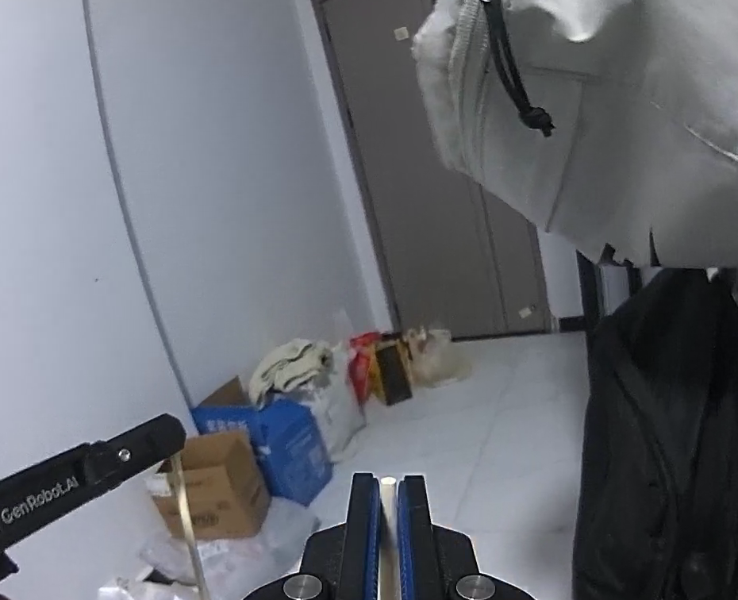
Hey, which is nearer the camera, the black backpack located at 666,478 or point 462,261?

The black backpack located at 666,478.

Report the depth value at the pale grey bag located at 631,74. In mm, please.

182 mm.

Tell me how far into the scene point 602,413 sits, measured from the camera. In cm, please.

35 cm.

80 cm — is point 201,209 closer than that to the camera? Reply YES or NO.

NO.

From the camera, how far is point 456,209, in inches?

92 in.

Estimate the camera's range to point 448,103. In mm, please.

239 mm.

